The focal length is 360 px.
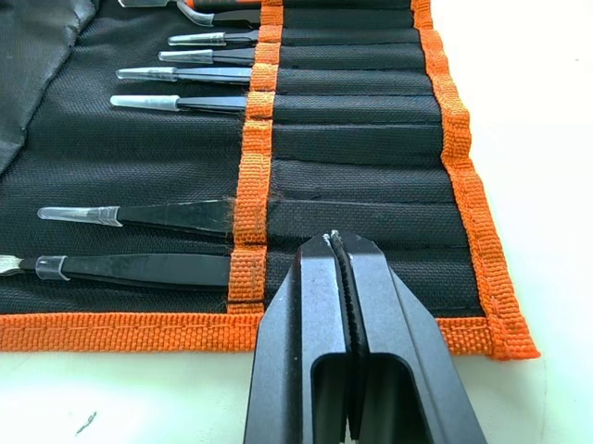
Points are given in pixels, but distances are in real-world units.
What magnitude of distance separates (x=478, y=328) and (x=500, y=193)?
0.05m

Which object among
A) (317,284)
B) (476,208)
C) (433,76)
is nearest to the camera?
(317,284)

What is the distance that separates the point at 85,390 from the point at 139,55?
0.439 feet

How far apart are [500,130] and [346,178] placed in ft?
0.21

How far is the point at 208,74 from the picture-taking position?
145mm

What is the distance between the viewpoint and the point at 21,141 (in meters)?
0.13

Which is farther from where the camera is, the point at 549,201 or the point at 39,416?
the point at 549,201

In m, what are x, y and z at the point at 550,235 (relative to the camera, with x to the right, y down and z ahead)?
(0.080, 0.005, 0.114)

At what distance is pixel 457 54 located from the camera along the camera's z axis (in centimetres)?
15.8

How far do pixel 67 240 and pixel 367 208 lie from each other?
3.70 inches

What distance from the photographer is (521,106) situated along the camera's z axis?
14.2cm

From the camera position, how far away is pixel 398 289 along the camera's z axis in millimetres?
72

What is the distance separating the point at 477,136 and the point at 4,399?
0.17m

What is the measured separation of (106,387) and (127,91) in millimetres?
110

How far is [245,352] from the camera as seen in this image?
9.7 cm

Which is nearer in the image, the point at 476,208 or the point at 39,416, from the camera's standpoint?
the point at 39,416

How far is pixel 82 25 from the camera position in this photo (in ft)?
0.55

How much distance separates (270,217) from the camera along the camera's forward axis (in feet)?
0.36

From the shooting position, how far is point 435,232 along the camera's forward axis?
0.363 feet

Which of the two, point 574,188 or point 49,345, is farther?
point 574,188

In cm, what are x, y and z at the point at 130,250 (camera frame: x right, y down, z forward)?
(-5.1, 0.9, 10.9)

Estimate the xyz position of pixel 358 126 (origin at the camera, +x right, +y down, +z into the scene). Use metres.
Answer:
(0.021, -0.032, 0.126)

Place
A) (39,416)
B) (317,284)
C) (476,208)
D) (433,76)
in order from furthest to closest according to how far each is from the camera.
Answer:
(433,76), (476,208), (39,416), (317,284)
